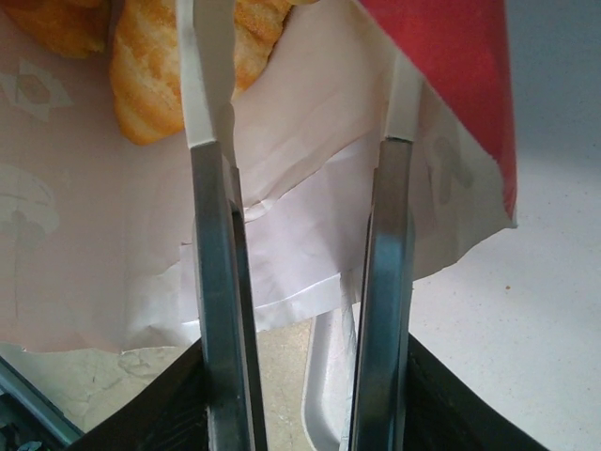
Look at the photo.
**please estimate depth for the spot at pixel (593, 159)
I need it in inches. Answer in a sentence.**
Measured from the camera, the spot at pixel (593, 159) is 6.1 inches away.

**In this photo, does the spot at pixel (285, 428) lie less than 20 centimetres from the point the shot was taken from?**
no

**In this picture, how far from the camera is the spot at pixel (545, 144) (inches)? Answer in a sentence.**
From the lens, the spot at pixel (545, 144) is about 6.4 inches away.

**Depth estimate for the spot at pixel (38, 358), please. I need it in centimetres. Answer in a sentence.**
From where the picture was taken, the spot at pixel (38, 358) is about 37.1 centimetres away.

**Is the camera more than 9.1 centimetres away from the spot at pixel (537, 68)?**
yes

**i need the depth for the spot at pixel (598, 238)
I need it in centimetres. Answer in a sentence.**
The spot at pixel (598, 238) appears at a camera distance of 15.6 centimetres.

